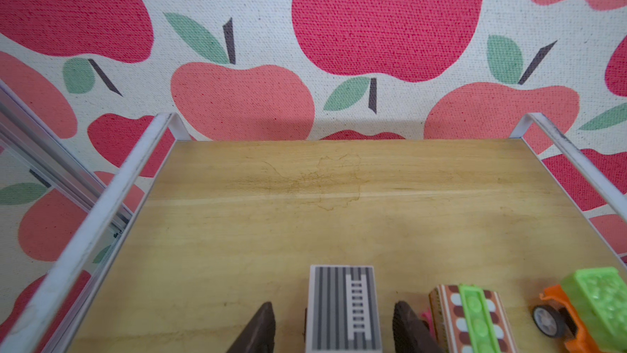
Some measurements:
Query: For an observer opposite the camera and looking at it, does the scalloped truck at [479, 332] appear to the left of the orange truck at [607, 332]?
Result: No
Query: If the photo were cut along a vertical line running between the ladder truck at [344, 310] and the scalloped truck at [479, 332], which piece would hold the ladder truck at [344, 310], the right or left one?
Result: Left
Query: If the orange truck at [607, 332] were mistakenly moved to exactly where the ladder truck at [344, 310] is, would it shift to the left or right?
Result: Left
